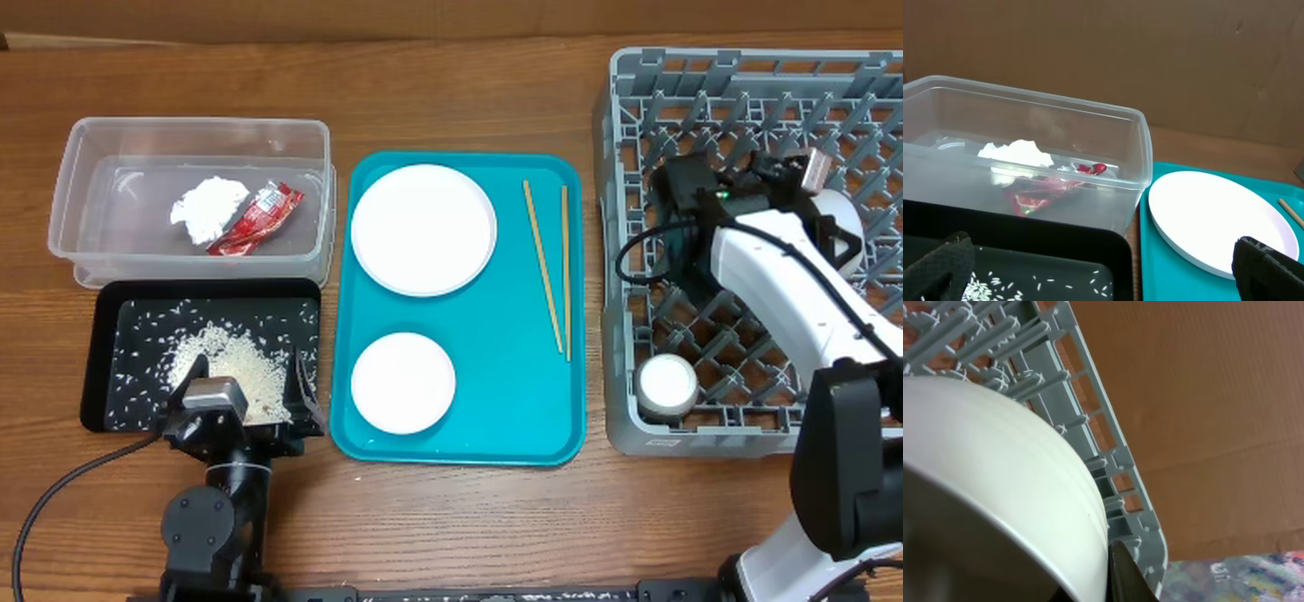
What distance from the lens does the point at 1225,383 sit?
0.44 metres

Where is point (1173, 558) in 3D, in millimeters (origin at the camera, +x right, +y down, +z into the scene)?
(148, 224, 589)

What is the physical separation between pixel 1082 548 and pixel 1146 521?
326 mm

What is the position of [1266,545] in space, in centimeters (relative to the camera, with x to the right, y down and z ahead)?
(29.9, 17.2, 51.2)

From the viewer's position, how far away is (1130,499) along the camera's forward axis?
0.38 metres

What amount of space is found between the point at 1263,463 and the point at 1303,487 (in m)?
0.07

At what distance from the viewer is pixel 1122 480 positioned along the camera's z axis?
374 mm

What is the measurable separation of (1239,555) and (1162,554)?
25.5 centimetres

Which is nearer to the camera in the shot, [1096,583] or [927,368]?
[1096,583]

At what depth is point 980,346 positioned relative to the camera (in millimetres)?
262

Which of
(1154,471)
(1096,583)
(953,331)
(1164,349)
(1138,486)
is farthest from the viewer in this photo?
(1154,471)

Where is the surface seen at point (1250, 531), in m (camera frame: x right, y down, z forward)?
(0.271, 0.148, 0.514)

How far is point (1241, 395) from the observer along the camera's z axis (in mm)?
443

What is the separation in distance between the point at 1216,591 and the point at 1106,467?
1.393ft

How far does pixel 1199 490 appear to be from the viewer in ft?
1.70

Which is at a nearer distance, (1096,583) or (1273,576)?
(1096,583)

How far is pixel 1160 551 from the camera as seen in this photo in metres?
0.38

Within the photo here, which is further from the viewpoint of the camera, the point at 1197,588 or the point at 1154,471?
the point at 1197,588

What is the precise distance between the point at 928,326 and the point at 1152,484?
1.402 feet

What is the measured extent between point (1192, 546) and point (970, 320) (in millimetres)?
537

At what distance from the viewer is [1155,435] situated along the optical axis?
511 mm

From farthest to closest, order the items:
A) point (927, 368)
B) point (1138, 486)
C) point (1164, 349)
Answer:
point (1164, 349)
point (1138, 486)
point (927, 368)

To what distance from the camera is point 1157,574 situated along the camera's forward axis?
1.150ft
